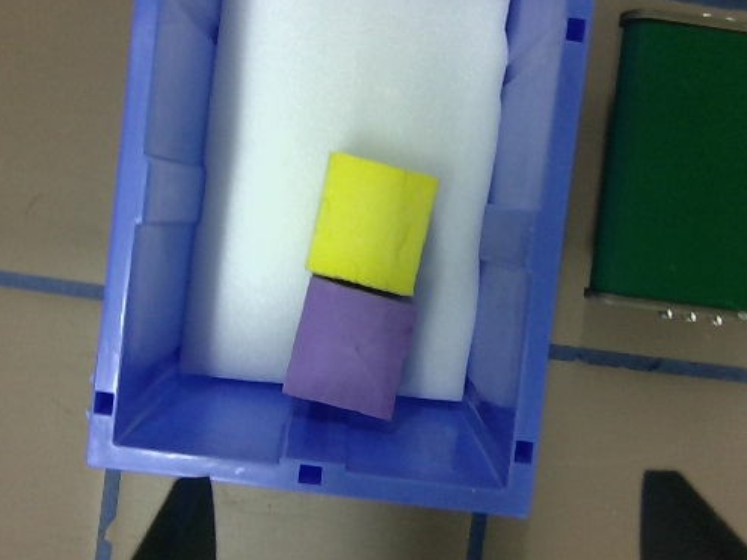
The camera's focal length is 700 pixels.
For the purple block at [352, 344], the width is 2.2 in.
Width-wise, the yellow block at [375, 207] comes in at 2.3 in.
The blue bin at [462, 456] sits 13.9 in from the camera.
